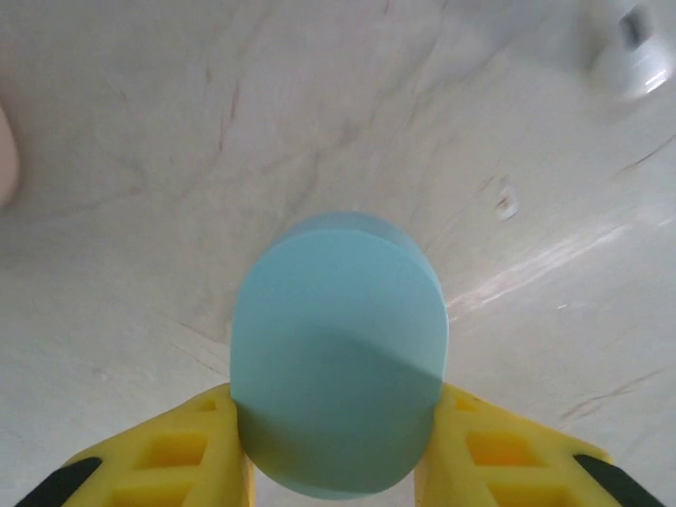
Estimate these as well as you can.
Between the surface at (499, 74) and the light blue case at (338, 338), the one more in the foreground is the light blue case at (338, 338).
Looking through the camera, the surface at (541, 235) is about 11.7 centimeters away.
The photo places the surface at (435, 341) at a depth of 7.4 centimeters.
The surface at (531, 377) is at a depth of 12.8 centimeters.
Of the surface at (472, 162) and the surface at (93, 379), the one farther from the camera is the surface at (93, 379).
